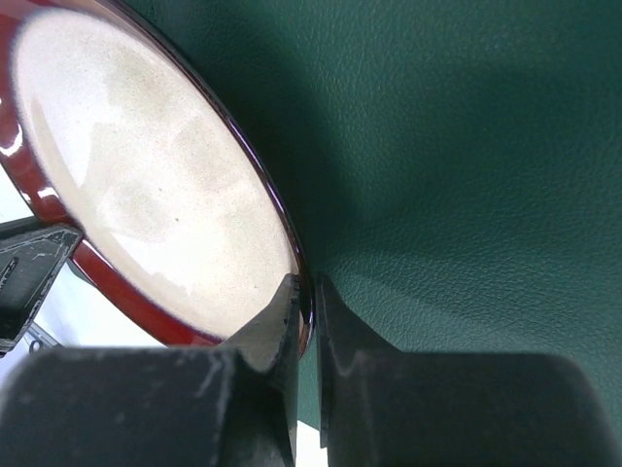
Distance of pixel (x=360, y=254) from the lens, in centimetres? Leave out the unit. 14.9
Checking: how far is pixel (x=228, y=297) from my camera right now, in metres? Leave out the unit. 0.193
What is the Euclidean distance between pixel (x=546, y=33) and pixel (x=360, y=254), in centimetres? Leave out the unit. 8.9
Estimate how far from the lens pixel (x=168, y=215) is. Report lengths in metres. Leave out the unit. 0.182
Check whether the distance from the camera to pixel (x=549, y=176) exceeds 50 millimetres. Yes.
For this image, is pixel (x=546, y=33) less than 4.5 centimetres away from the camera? No.
